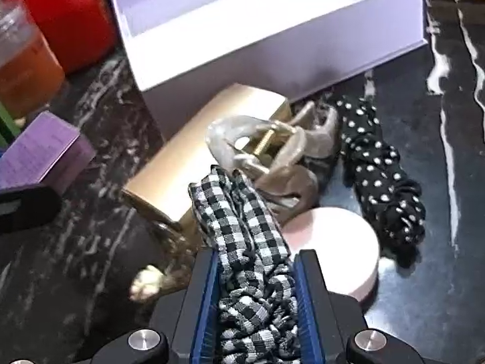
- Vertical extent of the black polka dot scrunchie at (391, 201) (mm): 28
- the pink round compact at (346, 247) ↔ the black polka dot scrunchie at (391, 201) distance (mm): 32
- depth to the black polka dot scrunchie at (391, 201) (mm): 190
